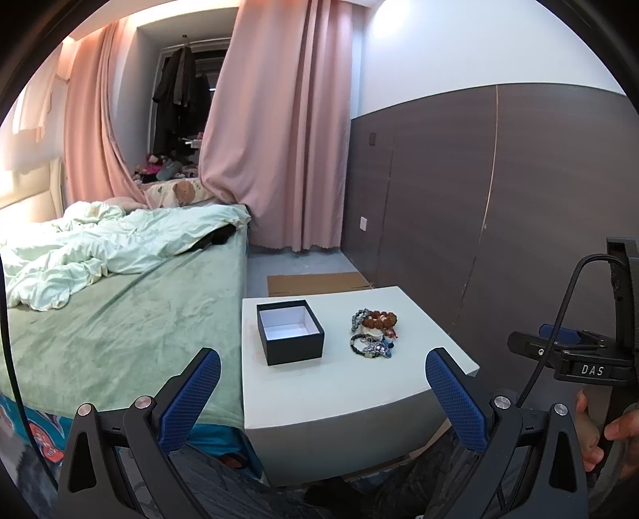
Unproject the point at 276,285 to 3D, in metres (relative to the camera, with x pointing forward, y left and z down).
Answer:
(1.602, 0.294, 0.051)

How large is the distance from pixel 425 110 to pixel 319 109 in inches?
37.13

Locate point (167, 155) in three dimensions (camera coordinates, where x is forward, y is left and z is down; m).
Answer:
(2.079, 1.694, -1.350)

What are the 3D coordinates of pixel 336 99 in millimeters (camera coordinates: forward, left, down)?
(1553, -121, -1386)

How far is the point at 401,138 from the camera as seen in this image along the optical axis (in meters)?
1.16

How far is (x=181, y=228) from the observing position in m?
0.92

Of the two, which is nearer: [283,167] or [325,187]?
[283,167]

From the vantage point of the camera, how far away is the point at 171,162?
2.11 m

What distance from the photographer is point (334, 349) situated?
46.5 centimetres

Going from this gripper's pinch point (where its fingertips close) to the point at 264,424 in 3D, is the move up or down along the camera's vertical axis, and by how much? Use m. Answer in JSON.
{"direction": "down", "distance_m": 0.175}

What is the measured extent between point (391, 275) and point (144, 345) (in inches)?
50.39

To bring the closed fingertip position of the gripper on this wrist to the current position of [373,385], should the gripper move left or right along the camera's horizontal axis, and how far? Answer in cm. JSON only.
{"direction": "right", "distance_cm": 8.8}

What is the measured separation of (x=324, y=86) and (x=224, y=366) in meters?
1.97

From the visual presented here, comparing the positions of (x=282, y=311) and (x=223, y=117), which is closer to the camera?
(x=282, y=311)

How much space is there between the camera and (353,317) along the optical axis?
55.6cm

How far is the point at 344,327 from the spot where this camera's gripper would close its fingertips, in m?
0.41

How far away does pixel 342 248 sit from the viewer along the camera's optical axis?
218.2 centimetres

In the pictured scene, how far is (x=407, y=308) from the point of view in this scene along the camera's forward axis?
61.2 centimetres

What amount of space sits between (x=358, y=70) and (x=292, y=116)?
79.6cm

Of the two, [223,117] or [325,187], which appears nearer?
[223,117]

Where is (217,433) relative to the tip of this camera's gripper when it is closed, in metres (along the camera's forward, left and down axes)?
(0.159, 0.154, 0.198)

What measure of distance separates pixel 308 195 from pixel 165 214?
1.08 m

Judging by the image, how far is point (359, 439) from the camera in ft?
1.26

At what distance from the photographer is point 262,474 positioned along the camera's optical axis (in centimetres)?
35.3

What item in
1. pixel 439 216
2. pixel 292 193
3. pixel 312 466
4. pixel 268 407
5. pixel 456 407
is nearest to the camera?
pixel 456 407

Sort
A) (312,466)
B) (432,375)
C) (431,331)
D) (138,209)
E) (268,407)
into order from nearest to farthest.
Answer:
(432,375) < (268,407) < (312,466) < (431,331) < (138,209)

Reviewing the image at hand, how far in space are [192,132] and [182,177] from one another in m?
0.48
